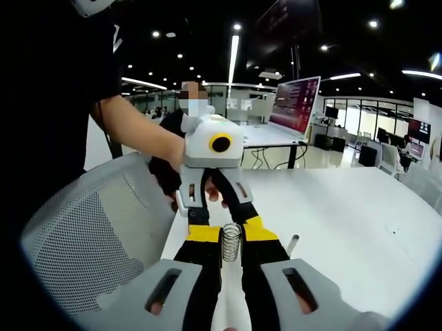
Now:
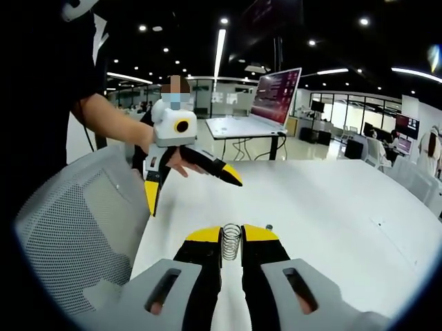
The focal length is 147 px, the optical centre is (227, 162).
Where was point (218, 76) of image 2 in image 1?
[232, 83]
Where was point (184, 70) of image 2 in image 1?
[199, 76]
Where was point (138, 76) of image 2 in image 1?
[152, 82]
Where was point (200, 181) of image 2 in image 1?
hidden
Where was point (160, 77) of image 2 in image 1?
[174, 83]
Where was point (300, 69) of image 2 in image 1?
[319, 77]
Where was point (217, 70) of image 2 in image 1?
[231, 76]
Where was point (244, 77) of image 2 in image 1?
[258, 83]
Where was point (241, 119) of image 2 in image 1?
[260, 127]
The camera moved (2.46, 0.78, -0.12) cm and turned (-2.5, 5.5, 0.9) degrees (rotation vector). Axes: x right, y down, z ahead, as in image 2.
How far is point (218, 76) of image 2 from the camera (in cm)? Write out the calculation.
Match in image 1: (232, 83)
Lens distortion: too large to triangulate
Depth ≈ 504.2 cm
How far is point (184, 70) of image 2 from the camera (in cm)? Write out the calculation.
Match in image 1: (199, 76)
Lens distortion: too large to triangulate
Depth ≈ 477.1 cm
